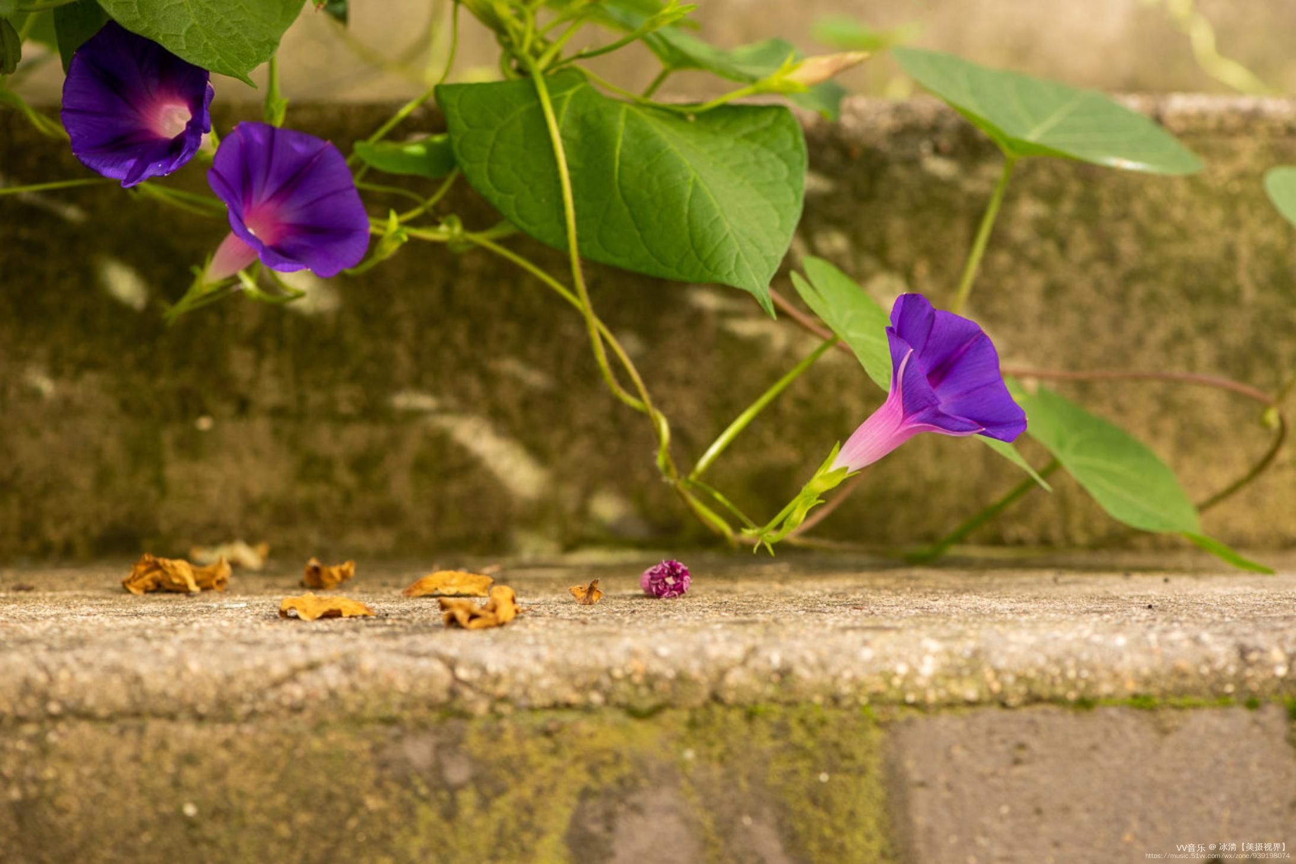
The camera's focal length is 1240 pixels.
Let me know the depth of the curled dry leaf fragment at pixel (x=175, y=575).
Answer:
around 369 millimeters
Tell me the distance from the viewpoint to the purple morning glory flower at pixel (x=934, y=385).
Answer:
around 329 millimeters
Range to the yellow dried petal at pixel (x=321, y=608)?
Answer:
around 307 millimeters
Tell me the distance between the camera and the point at (x=549, y=136).
Answer:
around 367 millimeters
Tell me if the large green leaf at pixel (x=639, y=178) is beyond 100 millimeters from the camera. Reply YES or NO.
Answer:
YES
Quick one: depth of the point at (x=945, y=701)?
Answer:
around 266 millimeters
Report the depth value at the point at (x=592, y=171).
Answer:
around 364 millimeters
What distance is the point at (x=866, y=181) from the camera at?
Answer:
around 464 millimeters
